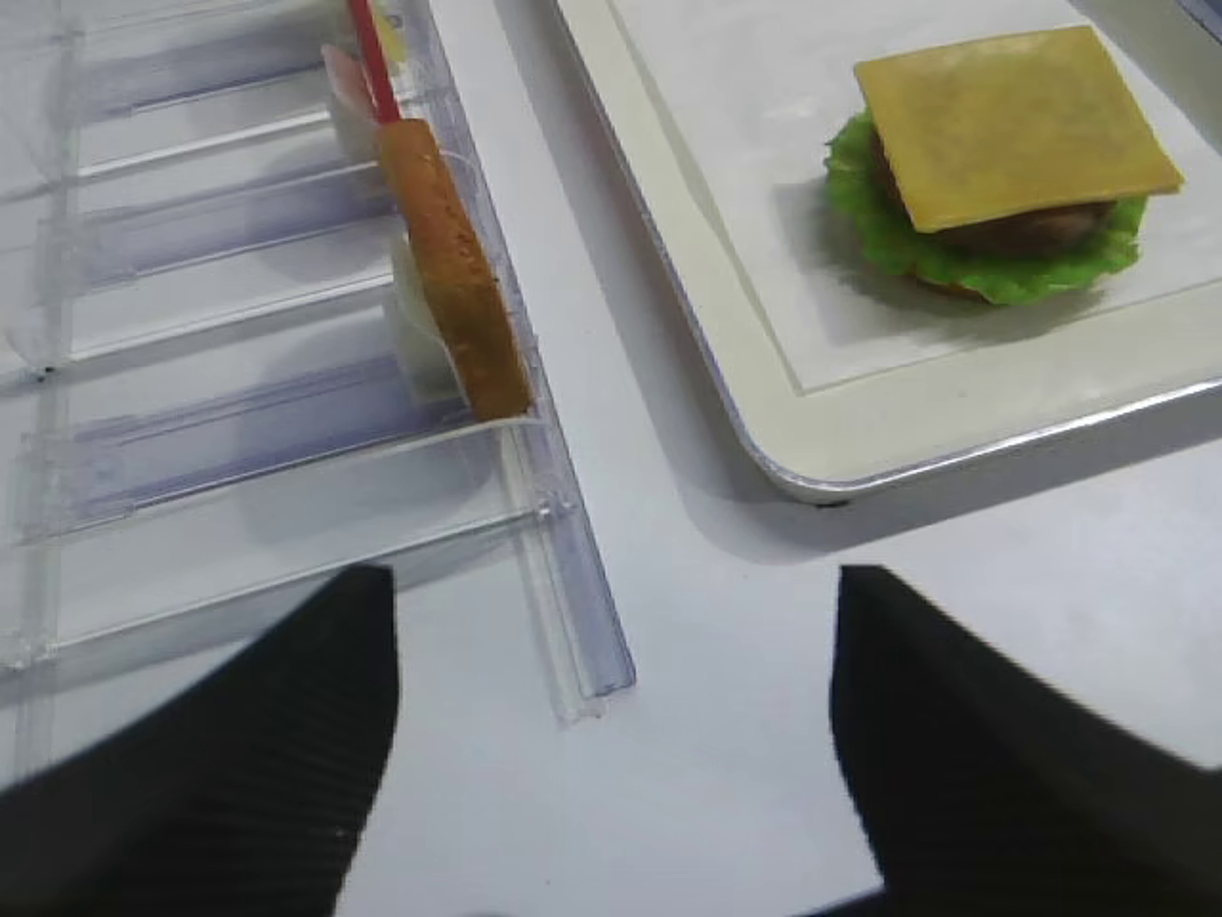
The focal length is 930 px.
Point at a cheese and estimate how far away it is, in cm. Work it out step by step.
Position in the image: (1007, 125)
Opposite edges: (886, 147), (1136, 106)
Span in the image = sqrt((1136 - 886)^2 + (147 - 106)^2) = 253 px
Physical span ≈ 9.0 cm
Distance from the camera = focal length * physical span / span in the image = 930 * 9.0 / 253 = 33.1 cm
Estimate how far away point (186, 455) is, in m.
0.333
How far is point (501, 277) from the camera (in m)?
0.368
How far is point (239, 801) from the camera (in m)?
0.074
